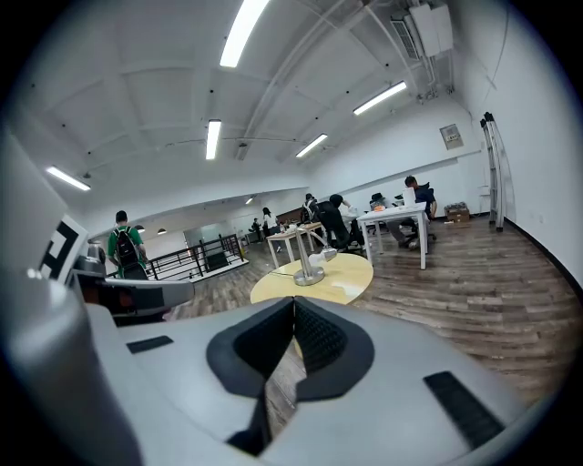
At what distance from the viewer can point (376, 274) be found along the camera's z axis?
164.2cm

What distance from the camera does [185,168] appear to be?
126.79 inches

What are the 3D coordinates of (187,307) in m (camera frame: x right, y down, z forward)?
(-1.933, 1.420, 1.945)

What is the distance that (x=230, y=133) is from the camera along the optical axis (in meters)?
2.98

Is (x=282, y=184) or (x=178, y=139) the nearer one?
(x=178, y=139)

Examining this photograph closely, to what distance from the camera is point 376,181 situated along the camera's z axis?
12.114ft

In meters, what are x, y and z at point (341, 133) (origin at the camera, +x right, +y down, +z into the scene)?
(1.549, -3.105, 3.749)

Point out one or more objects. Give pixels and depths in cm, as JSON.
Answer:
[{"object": "lamp", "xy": [309, 278], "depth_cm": 58.9}]

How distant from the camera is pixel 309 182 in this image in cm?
587.5

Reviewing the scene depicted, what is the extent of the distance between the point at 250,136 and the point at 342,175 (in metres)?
3.23

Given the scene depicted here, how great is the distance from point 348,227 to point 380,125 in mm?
3377

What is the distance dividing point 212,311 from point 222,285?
1.05 meters

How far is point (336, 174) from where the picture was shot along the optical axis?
15.465ft

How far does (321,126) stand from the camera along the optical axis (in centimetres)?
338.5

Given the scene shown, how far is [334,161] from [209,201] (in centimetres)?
444.6

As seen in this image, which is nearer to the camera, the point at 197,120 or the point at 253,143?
the point at 197,120

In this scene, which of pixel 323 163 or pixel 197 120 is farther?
pixel 323 163

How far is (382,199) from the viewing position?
12.021ft
